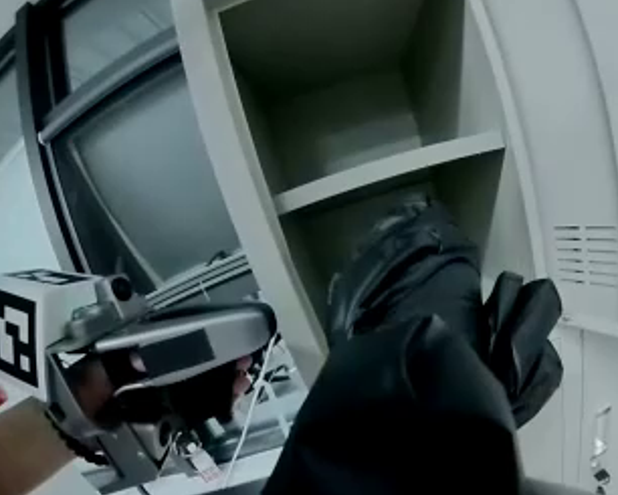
Depth-wise, how much farther is the spot at pixel (142, 283) than the spot at pixel (612, 192)? Roughly is fine. Reply in plain English. Depth difference is 47 inches.
please estimate depth for the spot at pixel (273, 225)
Roughly is fine. Reply in plain English. Depth: 12 inches.
Is the spot at pixel (507, 231) at a shallower depth than the spot at pixel (390, 37)? yes
From the viewpoint of this shot, is the spot at pixel (158, 203) under 100 inches away? yes
